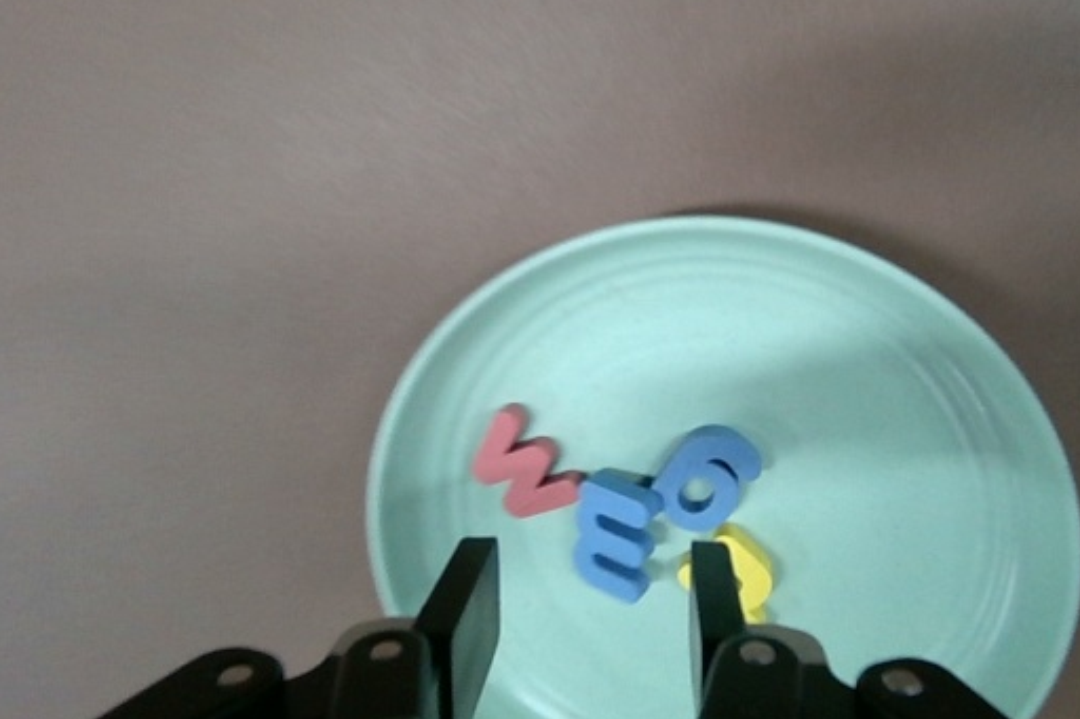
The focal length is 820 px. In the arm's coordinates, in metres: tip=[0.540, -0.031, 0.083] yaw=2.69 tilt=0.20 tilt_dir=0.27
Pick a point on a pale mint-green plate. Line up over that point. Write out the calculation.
Pale mint-green plate: at (912, 420)
Spot straight below the gripper: (653, 444)
Gap right in the picture ~ 0.075 m
Gap up in the picture ~ 0.011 m
Picture right, in the arm's axes = (cos(yaw), sin(yaw)) = (cos(2.69), sin(2.69)) = (-0.900, 0.436)
Picture up, in the arm's axes = (-sin(yaw), cos(yaw)) = (-0.436, -0.900)
Move = gap right * picture right + gap up * picture up = 0.075 * (-0.900, 0.436) + 0.011 * (-0.436, -0.900) = (-0.072, 0.023) m
New position = tip + move = (0.540, -0.031) + (-0.072, 0.023) = (0.468, -0.008) m
Length of the move = sqrt((-0.072)**2 + 0.023**2) = 0.076 m
Lined up already (within 0.02 m)? 0.076 >= 0.02, so no
